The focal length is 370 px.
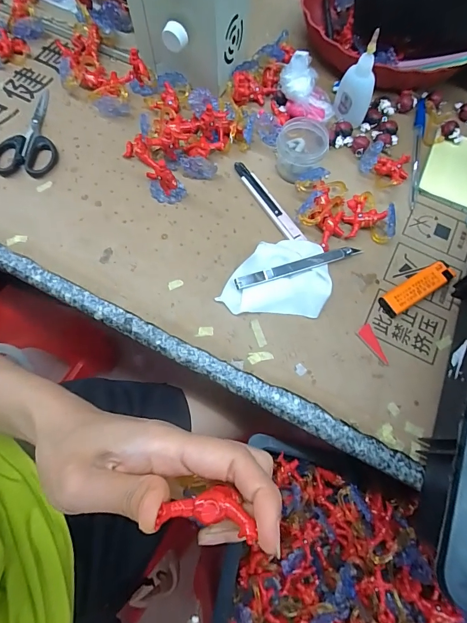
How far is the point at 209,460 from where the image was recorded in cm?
17.9

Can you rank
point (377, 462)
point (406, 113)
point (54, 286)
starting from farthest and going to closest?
point (406, 113), point (54, 286), point (377, 462)

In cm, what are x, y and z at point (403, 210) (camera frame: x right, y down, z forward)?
(18.8, -11.2, 38.9)

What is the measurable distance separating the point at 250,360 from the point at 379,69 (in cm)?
36.7

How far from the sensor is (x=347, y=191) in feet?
1.292

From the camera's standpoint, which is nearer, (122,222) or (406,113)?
(122,222)

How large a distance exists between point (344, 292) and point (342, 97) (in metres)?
0.234

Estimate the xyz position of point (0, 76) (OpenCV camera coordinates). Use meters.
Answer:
(-0.295, -0.298, 0.456)

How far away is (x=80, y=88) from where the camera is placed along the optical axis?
0.441m

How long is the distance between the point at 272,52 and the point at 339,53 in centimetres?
8.2

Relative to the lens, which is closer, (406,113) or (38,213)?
(38,213)

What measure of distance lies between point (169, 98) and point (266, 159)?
0.141 m

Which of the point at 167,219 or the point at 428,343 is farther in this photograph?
the point at 167,219

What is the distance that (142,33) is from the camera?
1.465 ft

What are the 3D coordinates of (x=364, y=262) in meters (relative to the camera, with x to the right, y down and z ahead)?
(0.136, -0.051, 0.368)

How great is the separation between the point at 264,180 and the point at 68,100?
268mm

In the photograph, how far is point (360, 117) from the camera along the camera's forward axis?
41.8cm

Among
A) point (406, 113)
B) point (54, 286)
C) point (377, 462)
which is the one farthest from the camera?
point (406, 113)

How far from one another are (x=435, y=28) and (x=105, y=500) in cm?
56.3

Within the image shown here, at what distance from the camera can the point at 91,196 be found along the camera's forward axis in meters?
0.394

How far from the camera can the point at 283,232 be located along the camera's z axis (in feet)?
1.208

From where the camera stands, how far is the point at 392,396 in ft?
1.062

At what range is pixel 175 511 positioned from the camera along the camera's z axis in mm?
171
